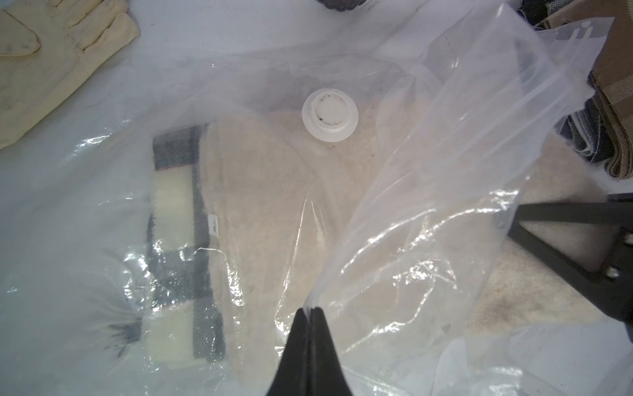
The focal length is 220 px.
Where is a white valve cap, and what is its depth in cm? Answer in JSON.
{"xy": [330, 112], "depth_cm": 25.5}
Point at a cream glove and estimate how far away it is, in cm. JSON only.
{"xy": [58, 37], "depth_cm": 27.5}
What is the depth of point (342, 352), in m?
0.23
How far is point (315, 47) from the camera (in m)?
0.31
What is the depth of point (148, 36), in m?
0.29
